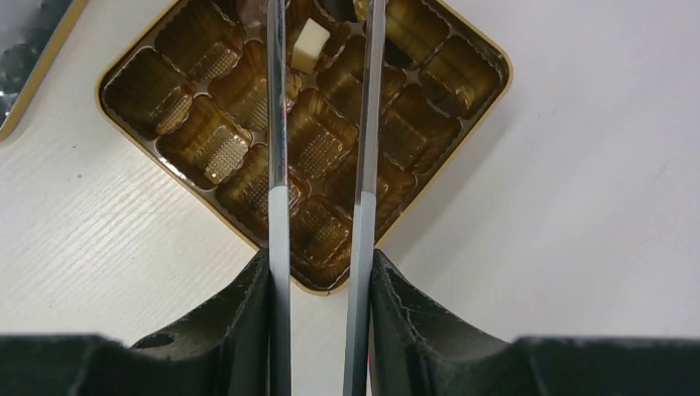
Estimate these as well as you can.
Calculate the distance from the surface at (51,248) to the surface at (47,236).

0.3 inches

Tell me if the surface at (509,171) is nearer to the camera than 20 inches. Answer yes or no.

Yes

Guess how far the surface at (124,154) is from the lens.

11.3 inches

